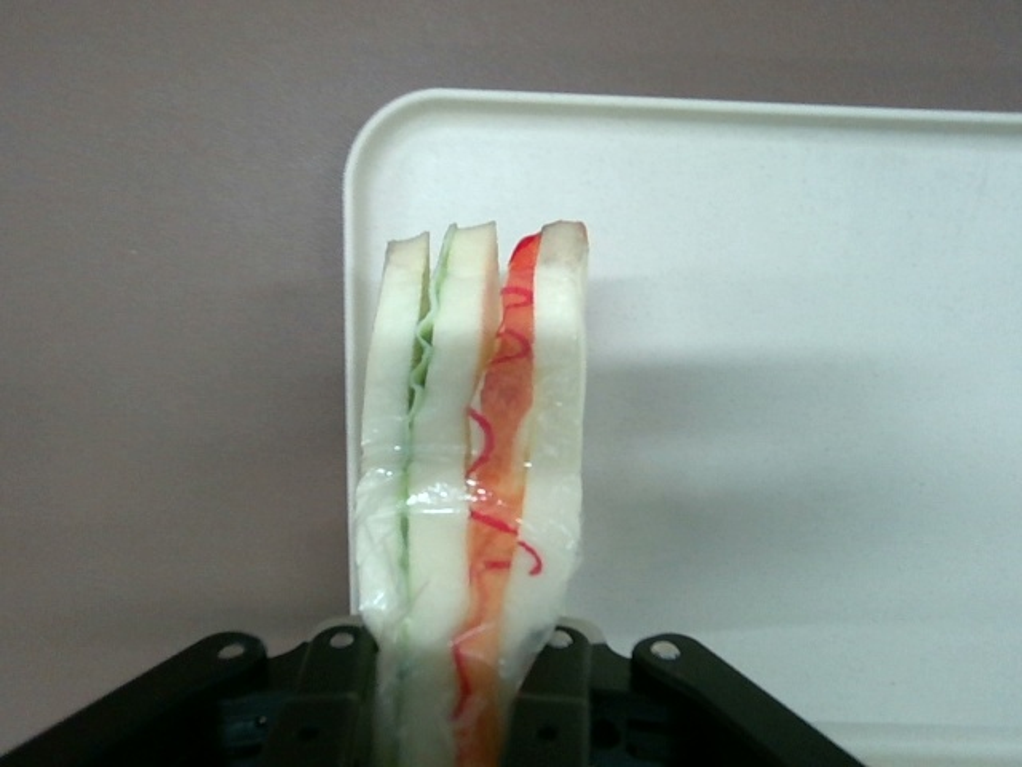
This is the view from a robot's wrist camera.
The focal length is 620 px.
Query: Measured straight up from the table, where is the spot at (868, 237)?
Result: approximately 0.0 centimeters
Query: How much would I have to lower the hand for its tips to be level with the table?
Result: approximately 8.7 centimeters
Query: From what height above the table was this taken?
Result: approximately 23.8 centimeters
